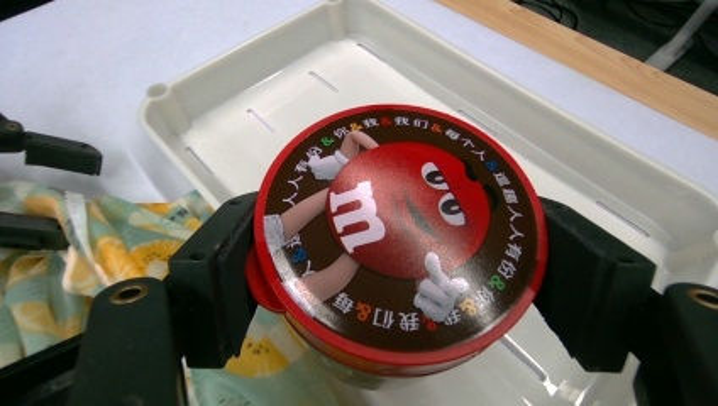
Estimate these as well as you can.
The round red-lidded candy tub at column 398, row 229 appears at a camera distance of 8.6cm.
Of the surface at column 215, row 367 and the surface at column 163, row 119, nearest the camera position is the surface at column 215, row 367.
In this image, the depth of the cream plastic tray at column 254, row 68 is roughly 29.0cm.
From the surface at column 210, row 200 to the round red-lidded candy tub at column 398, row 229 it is 14.8cm.
